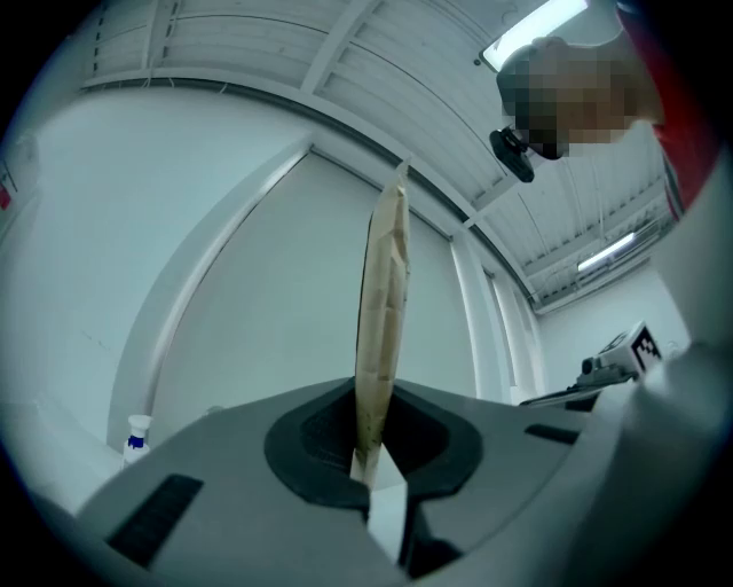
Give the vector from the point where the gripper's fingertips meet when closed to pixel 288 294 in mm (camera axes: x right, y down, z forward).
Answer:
(-272, -51, 441)

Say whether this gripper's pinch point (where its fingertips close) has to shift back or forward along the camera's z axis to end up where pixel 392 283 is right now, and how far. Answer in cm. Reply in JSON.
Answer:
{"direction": "back", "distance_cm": 4.1}

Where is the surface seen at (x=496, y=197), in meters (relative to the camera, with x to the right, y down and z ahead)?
(1.237, -0.914, 1.301)

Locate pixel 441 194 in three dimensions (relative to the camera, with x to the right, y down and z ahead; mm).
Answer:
(707, -940, 1437)

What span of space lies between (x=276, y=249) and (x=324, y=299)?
0.262 meters

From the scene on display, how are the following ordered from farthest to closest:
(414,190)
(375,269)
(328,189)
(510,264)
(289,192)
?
(510,264)
(414,190)
(328,189)
(289,192)
(375,269)

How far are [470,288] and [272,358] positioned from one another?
1.393 metres

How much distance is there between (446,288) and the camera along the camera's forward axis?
1163mm

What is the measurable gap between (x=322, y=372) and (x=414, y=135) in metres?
1.725

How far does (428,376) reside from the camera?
0.744 m

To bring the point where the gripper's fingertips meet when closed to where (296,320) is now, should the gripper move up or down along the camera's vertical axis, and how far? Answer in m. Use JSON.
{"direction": "down", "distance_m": 0.034}

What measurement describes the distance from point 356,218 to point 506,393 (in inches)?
56.67

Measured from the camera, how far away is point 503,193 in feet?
4.082

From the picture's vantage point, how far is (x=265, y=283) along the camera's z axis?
52.1 centimetres

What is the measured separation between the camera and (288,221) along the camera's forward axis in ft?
2.187

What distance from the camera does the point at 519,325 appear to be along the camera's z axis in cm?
157.6

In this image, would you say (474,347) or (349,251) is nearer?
(349,251)

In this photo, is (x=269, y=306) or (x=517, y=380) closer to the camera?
(x=269, y=306)

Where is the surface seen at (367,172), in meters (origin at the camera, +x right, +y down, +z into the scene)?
(0.002, -0.912, 1.151)

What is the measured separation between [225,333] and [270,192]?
2.127 ft

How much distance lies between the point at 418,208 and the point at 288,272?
125.4 cm

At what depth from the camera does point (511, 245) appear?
1.911m

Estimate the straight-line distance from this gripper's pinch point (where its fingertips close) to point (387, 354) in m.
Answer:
0.050

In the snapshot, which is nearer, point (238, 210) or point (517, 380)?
point (238, 210)

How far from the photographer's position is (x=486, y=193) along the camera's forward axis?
1403 millimetres

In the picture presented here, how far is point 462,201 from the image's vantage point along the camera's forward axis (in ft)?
4.499

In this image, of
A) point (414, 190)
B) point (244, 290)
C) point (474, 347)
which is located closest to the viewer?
point (244, 290)
